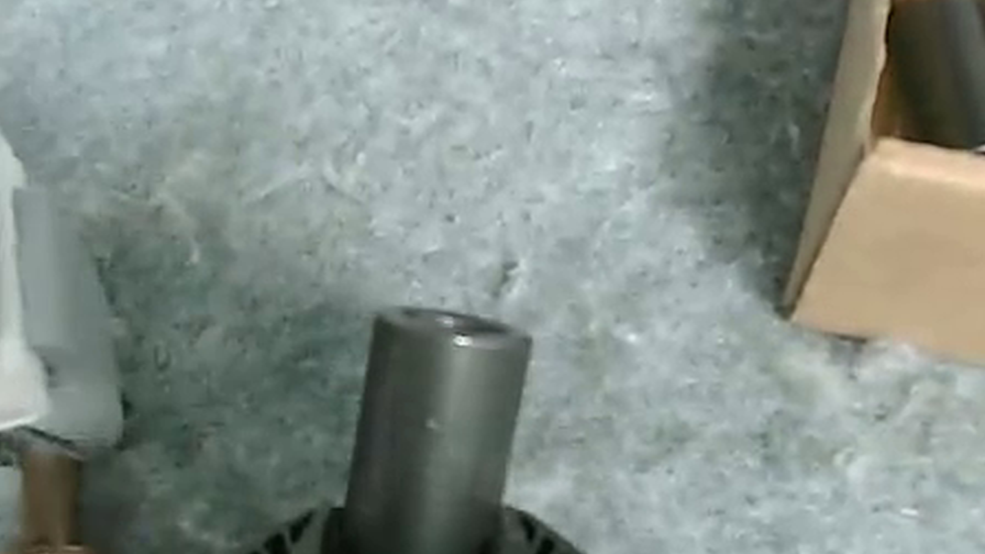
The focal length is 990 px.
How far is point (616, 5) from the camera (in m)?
0.207
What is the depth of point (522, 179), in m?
0.193
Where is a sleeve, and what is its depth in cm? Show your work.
Location: (438, 429)
Opposite edges: (352, 459), (504, 484)
Apparent size = √((504 − 352)² + (484 − 459)²) = 154 px
True size ≈ 2.0 cm
Distance from the camera = focal length × true size / apparent size = 990 × 2.0 / 154 = 12.9 cm
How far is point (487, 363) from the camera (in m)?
0.121
